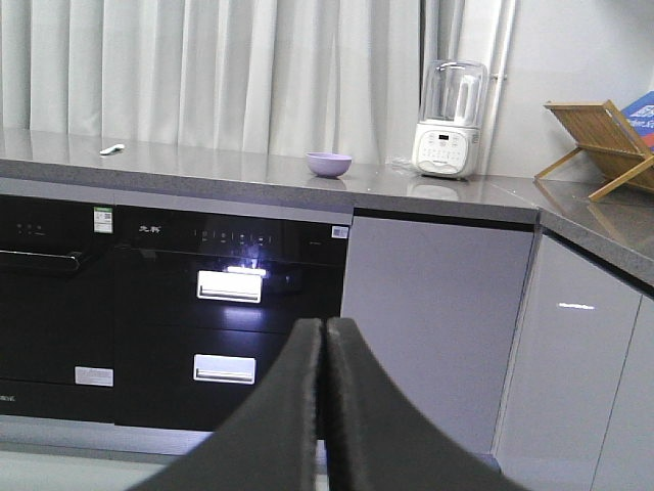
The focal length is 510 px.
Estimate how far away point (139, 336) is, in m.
1.32
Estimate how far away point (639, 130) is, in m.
1.55
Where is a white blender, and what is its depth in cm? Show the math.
Position in the image: (446, 145)
Edge pixels: (442, 176), (457, 60)
Span in the image = sqrt((457 - 442)^2 + (176 - 60)^2) = 117 px
True span ≈ 36.2 cm
Distance = focal length * true span / span in the image = 510 * 36.2 / 117 = 157.8 cm
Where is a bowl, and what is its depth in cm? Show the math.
Position in the image: (323, 164)
Edge pixels: (308, 164), (349, 164)
Span in the image = 349 - 308 = 41 px
True span ≈ 11.8 cm
Distance = focal length * true span / span in the image = 510 * 11.8 / 41 = 146.8 cm
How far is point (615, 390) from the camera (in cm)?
92.0
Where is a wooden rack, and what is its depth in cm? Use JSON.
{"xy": [600, 130], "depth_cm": 151.8}
